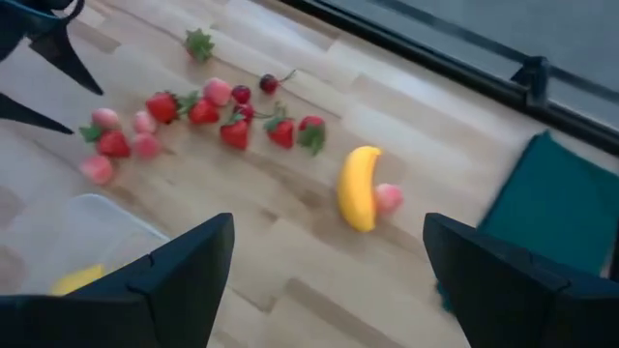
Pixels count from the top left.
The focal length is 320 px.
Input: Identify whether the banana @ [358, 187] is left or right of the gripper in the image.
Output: right
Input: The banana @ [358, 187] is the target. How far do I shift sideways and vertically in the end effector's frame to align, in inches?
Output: 1.6 to the right / 2.8 down
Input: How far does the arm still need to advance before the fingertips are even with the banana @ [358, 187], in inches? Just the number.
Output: 7.9
